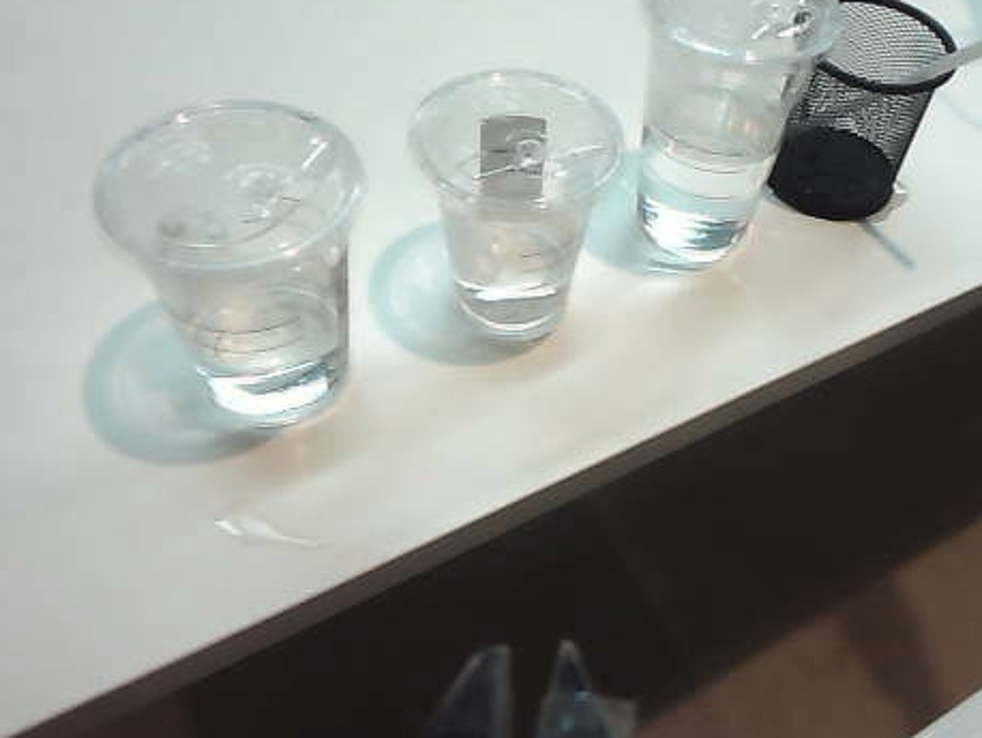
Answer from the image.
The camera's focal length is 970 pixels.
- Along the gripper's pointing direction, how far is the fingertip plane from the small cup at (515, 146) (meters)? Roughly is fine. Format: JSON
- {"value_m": 0.36}
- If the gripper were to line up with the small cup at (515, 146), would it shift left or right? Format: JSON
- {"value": "left"}
